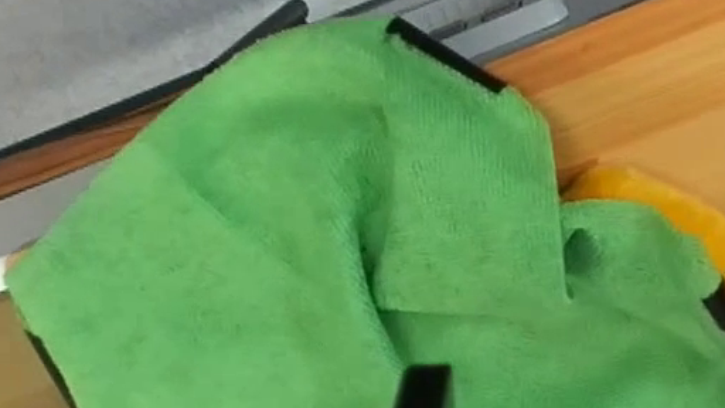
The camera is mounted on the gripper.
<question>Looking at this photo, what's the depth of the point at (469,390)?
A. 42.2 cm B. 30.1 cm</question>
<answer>A</answer>
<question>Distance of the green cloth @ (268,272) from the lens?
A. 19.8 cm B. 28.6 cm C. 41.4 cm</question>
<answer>C</answer>
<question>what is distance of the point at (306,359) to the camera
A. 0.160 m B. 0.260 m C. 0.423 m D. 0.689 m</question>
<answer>C</answer>
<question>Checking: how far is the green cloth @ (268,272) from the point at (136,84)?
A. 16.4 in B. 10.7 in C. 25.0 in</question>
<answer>C</answer>
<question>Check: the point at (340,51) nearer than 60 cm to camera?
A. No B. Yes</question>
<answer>B</answer>
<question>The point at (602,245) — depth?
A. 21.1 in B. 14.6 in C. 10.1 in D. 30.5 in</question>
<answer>B</answer>
